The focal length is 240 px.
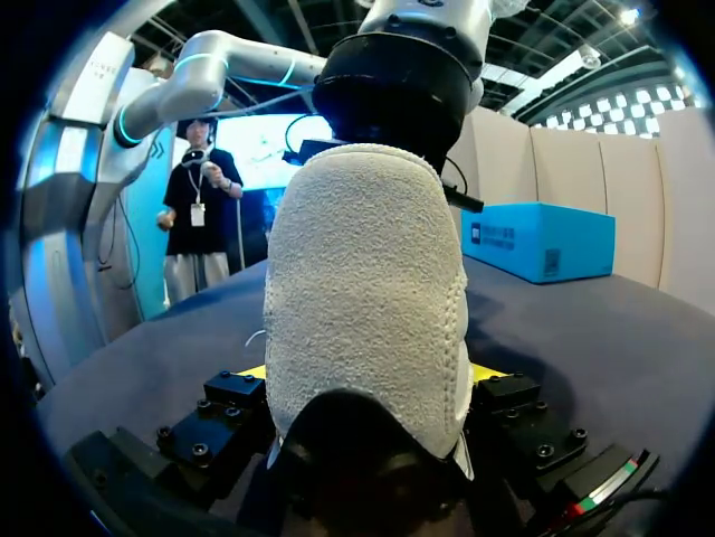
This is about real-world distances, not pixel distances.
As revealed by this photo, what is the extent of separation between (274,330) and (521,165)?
2349mm

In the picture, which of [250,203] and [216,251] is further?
[250,203]

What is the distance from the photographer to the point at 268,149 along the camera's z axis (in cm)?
152.1

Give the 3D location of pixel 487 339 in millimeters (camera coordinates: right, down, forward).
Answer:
(107, 60, 197)

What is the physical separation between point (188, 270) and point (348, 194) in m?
1.359

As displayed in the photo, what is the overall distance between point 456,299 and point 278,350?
53 mm

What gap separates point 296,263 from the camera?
6.4 centimetres

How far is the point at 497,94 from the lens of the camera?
359.9cm

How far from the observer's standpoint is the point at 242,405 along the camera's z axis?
0.224ft

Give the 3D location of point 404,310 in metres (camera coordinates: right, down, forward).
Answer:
(0.008, 0.009, 0.059)

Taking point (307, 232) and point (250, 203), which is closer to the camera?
point (307, 232)

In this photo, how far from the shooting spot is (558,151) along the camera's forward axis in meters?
1.479

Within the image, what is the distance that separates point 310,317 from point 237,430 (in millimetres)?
45

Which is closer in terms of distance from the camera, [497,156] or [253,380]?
[253,380]

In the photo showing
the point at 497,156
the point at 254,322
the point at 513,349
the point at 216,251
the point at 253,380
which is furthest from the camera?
the point at 497,156

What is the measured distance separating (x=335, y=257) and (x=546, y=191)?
8.151 ft

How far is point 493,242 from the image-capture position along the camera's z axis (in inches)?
19.14

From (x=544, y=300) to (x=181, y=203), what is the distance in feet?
4.757

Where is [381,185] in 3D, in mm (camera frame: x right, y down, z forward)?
(2, -26, 64)

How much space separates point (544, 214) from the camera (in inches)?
12.24

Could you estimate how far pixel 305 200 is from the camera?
65 millimetres

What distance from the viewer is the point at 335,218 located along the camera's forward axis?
0.063 m

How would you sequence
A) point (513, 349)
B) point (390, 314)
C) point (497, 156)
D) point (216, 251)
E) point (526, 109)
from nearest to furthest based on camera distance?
point (390, 314) → point (513, 349) → point (216, 251) → point (497, 156) → point (526, 109)
